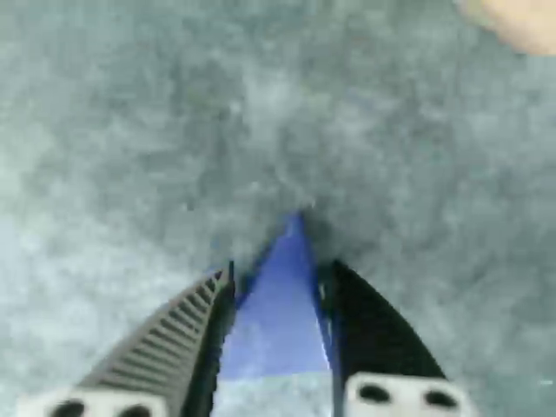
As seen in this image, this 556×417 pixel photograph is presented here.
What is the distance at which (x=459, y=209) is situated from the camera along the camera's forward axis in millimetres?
110

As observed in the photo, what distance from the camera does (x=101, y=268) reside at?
0.117 m

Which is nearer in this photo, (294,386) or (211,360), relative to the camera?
(211,360)

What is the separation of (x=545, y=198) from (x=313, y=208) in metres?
0.064

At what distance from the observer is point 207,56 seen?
0.307 ft

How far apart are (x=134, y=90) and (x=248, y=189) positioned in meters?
0.038

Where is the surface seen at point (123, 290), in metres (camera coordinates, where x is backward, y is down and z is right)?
(-0.120, 0.024, -0.047)

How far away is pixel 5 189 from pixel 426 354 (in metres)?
0.115

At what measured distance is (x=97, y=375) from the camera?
0.078m

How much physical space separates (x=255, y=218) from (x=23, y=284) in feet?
0.247

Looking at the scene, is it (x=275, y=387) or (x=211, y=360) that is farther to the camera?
(x=275, y=387)

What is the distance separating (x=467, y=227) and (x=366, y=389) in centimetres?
6.0

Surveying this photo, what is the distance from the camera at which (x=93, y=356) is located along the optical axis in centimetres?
13.2

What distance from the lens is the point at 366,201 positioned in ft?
0.356

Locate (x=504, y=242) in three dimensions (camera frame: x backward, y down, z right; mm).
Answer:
(-114, 9, 65)

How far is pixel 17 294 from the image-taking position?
122mm

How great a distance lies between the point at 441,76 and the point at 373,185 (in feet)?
0.102

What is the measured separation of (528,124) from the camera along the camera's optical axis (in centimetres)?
10.0

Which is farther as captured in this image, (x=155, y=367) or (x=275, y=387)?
(x=275, y=387)

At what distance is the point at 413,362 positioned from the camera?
0.083m

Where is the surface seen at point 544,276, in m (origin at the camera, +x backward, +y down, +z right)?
(-0.118, 0.020, 0.080)
